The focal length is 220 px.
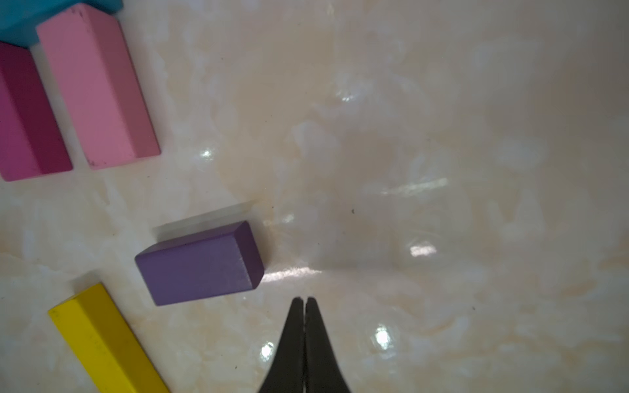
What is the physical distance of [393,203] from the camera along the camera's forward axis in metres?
0.10

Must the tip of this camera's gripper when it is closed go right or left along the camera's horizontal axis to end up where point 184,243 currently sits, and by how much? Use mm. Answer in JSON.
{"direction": "left", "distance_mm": 61}

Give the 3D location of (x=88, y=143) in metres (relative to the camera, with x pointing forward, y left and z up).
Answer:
(0.102, 0.101, 0.020)

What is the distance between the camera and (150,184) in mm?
119

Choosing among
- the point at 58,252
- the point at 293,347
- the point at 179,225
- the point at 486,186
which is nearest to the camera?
the point at 293,347

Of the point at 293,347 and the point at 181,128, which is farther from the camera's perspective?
the point at 181,128

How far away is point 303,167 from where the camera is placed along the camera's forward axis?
103 millimetres

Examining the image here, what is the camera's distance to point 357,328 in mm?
116

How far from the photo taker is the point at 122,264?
0.14m

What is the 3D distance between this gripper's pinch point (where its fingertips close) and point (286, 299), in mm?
28

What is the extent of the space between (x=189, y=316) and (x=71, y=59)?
13.4cm

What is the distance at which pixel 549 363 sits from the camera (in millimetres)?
103

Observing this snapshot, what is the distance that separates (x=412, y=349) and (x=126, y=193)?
173mm

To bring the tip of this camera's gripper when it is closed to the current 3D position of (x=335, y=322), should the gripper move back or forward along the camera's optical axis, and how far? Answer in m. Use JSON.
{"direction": "forward", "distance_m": 0.023}

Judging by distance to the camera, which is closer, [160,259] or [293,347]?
[293,347]

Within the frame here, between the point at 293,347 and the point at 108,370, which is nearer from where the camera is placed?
the point at 293,347

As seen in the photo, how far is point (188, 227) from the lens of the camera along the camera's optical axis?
12.1cm

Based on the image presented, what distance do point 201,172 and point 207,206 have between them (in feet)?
0.06

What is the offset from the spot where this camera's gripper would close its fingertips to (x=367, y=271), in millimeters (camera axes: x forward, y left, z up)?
(14, -29, 13)

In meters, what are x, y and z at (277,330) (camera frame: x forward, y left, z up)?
(0.125, 0.017, -0.075)

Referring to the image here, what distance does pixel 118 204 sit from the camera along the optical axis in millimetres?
126

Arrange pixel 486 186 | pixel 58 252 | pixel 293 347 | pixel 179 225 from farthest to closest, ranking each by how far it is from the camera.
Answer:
pixel 58 252, pixel 179 225, pixel 486 186, pixel 293 347

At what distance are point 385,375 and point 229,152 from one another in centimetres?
13.8

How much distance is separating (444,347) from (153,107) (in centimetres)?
18.3

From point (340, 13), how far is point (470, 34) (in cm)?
5.0

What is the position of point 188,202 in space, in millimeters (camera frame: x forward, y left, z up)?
(118, 64, -6)

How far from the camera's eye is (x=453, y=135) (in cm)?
9.0
